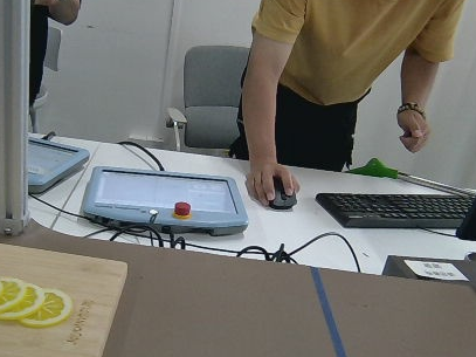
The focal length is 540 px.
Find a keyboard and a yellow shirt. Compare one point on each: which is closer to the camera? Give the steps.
Keyboard: pixel (356, 210), depth ≈ 110.6 cm
Yellow shirt: pixel (325, 5), depth ≈ 126.9 cm
Depths: 110.6 < 126.9
Closer: keyboard
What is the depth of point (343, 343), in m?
0.560
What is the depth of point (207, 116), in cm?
223.3
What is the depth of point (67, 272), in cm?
58.6
